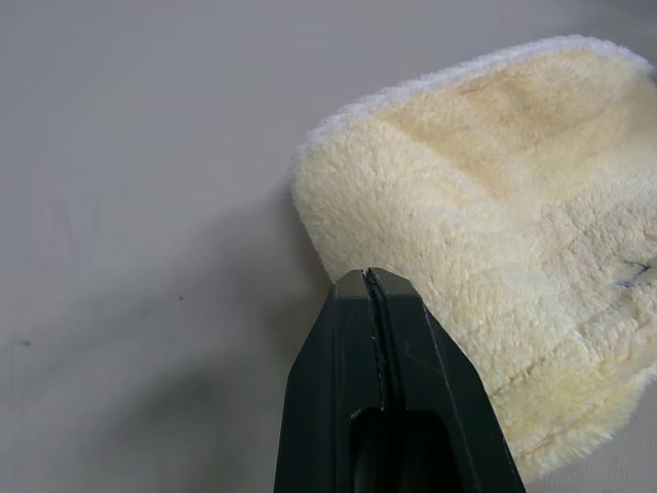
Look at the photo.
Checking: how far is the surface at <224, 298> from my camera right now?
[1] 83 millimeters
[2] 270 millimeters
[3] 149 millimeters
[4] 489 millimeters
[3]
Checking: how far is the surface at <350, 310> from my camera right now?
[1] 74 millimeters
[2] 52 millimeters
[1]
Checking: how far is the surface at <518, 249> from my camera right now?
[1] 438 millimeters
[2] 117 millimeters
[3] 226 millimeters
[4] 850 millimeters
[2]
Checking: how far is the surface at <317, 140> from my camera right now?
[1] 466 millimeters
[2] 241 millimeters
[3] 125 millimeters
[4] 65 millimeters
[3]
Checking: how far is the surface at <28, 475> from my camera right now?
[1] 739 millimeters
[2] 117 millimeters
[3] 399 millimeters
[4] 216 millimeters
[2]
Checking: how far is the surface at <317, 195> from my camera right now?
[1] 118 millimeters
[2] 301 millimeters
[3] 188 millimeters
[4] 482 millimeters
[1]
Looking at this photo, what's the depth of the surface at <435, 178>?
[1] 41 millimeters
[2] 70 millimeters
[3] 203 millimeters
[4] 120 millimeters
[4]
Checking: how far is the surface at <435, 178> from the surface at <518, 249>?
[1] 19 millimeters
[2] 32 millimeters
[2]
